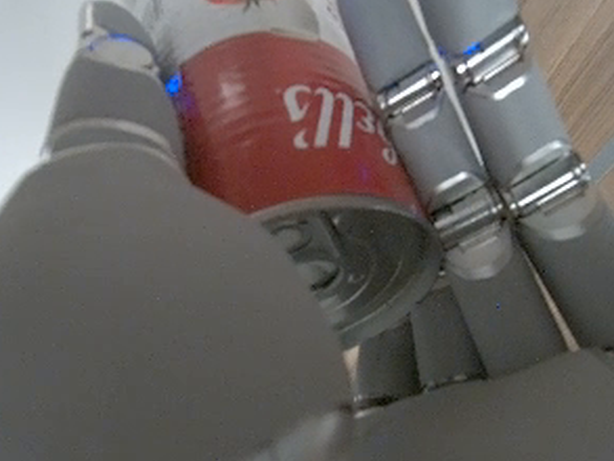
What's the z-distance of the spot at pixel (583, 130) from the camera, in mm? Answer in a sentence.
The camera is separated from the spot at pixel (583, 130) by 246 mm.
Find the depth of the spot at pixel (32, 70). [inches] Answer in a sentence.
Measured from the camera, the spot at pixel (32, 70) is 6.4 in away.
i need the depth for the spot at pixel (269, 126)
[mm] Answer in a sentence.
The spot at pixel (269, 126) lies at roughly 92 mm from the camera.
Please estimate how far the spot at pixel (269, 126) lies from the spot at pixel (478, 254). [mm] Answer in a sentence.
The spot at pixel (478, 254) lies at a distance from the spot at pixel (269, 126) of about 52 mm.
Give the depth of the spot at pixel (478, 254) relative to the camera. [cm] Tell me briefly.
The spot at pixel (478, 254) sits 10.2 cm from the camera.
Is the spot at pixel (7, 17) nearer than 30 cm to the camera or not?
yes
